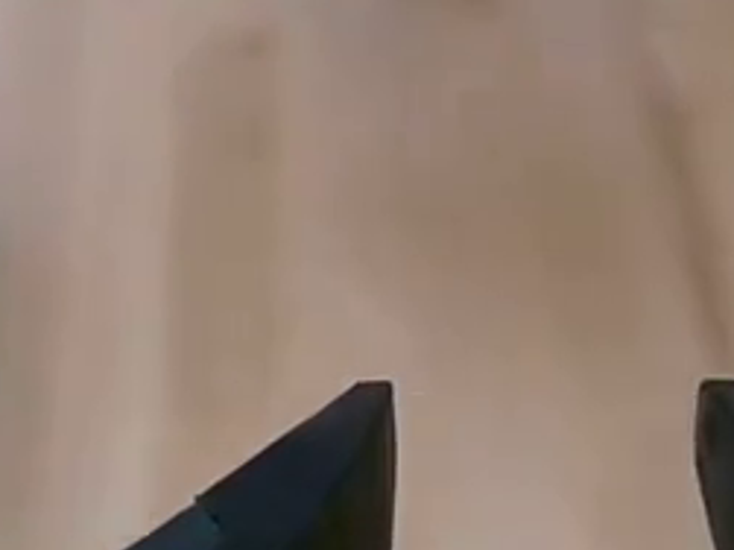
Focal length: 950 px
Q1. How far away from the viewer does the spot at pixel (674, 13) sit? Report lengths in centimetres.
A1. 32.9

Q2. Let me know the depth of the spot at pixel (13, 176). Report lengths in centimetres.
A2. 41.9

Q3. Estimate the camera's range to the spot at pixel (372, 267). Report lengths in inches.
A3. 13.1

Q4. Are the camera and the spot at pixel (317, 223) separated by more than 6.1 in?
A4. Yes.

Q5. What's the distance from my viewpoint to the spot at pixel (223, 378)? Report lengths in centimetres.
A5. 33.5

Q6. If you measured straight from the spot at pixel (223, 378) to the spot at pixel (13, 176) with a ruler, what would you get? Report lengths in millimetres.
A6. 152

